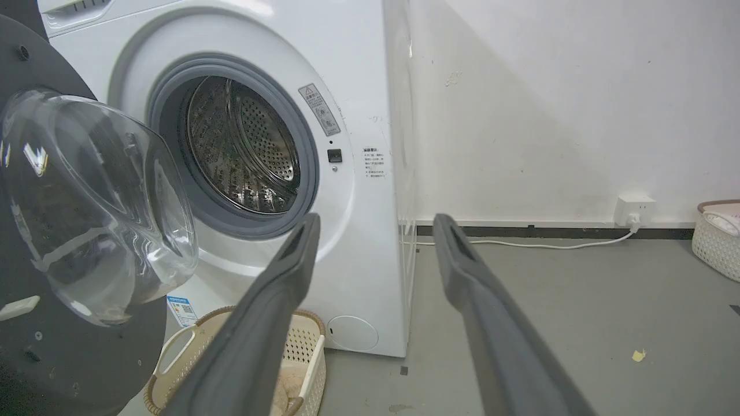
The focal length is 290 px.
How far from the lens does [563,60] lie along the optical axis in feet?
2.510

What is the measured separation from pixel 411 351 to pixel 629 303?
1.907ft

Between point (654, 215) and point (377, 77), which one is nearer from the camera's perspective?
point (377, 77)

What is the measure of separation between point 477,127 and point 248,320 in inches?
36.86

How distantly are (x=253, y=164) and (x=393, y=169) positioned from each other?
527 millimetres

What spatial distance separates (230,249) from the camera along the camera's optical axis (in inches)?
23.92

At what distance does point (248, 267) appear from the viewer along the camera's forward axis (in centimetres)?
61.2

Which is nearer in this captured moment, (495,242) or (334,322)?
(334,322)

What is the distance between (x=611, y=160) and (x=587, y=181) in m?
0.088

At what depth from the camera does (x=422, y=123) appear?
3.013 feet

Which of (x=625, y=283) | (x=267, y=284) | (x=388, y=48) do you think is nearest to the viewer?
(x=267, y=284)

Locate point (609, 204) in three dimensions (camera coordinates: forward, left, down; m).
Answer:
(0.905, -0.783, 0.001)

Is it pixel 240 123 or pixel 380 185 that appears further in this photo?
pixel 240 123

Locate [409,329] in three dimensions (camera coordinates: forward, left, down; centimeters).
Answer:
(71.0, -10.3, 31.1)

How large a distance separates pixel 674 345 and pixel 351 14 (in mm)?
915

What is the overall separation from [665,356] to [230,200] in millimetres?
1010

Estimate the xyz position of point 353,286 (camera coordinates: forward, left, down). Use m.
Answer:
(0.553, 0.029, 0.158)

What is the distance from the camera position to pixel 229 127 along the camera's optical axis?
2.318ft

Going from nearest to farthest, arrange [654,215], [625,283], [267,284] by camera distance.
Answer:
[267,284]
[625,283]
[654,215]

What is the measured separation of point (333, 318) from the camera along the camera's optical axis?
60.7 centimetres

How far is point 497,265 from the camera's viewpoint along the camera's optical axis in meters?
0.906

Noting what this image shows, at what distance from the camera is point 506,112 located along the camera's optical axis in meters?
0.852

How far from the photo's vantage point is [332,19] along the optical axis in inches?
14.22
